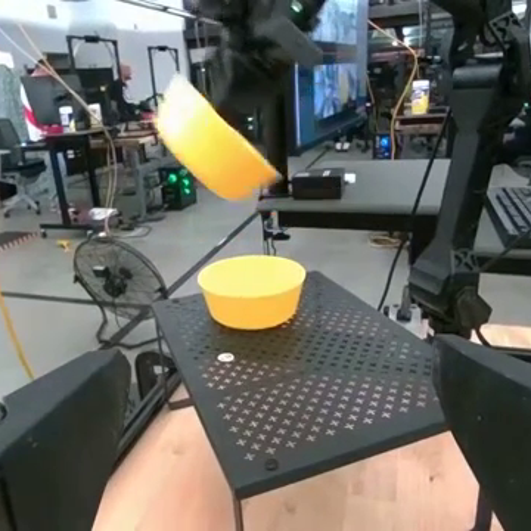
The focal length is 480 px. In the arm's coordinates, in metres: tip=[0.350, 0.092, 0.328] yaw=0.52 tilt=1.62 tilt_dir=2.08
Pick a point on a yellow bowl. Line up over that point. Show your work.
Yellow bowl: at (250, 285)
Going straight down, the gripper lands: below the image
Error right in the image ≈ 0.000 m
Error up in the image ≈ 0.362 m
Image right, in the arm's axes = (cos(yaw), sin(yaw)) = (cos(0.52), sin(0.52)) = (0.868, 0.497)
Image up, in the arm's axes = (-sin(yaw), cos(yaw)) = (-0.497, 0.868)
Move = error right · image right + error up · image up = 0.000 · (0.868, 0.497) + 0.362 · (-0.497, 0.868) = (-0.180, 0.314) m
Goal = tip + move = (0.350, 0.092) + (-0.180, 0.314) = (0.170, 0.406) m
Distance to move = √((-0.180)² + 0.314²) = 0.362 m
Already lined up (within 0.02 m)? 0.362 ≥ 0.02, so no
